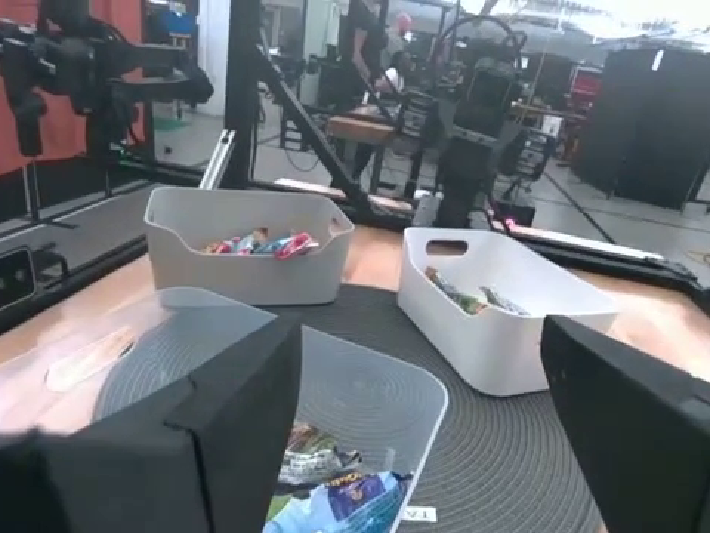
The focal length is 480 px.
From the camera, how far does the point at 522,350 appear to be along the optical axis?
0.36 m

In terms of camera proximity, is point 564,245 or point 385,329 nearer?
point 385,329

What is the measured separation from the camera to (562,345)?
96mm

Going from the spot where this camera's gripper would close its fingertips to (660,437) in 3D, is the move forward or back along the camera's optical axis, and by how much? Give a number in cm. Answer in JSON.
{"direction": "back", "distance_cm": 4.2}

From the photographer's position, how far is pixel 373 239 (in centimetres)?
72.0

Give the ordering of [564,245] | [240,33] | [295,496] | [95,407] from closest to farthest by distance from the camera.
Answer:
[295,496], [95,407], [240,33], [564,245]

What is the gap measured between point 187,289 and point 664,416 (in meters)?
0.43

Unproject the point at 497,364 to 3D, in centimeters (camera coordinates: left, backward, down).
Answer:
(-11.6, -38.0, 7.9)

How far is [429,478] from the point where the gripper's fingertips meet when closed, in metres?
0.24

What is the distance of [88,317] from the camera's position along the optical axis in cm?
43.1

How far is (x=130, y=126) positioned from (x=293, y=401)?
85.0cm

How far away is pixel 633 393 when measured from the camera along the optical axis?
0.07 metres

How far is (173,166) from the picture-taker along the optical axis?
831 mm

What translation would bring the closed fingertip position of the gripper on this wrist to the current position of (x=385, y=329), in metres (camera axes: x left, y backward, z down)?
(-0.014, -0.368, 0.045)

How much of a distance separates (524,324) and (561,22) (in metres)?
5.22

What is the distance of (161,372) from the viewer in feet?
1.21

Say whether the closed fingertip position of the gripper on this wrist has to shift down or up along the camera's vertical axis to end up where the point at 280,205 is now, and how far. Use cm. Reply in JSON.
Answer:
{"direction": "up", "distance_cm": 9.1}

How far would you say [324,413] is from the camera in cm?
31.2

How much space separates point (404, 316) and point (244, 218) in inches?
8.69

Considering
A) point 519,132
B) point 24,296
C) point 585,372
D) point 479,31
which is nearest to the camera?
point 585,372

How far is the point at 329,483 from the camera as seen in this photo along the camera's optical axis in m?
0.28

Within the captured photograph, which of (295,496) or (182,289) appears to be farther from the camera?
(182,289)

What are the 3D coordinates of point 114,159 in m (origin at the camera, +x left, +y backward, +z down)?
(0.404, -0.822, -0.181)

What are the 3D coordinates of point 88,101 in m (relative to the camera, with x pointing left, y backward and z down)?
(0.420, -0.770, -0.260)

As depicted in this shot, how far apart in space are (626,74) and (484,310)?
18.205 feet

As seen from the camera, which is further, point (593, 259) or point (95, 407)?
point (593, 259)

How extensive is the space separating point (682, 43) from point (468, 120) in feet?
16.88
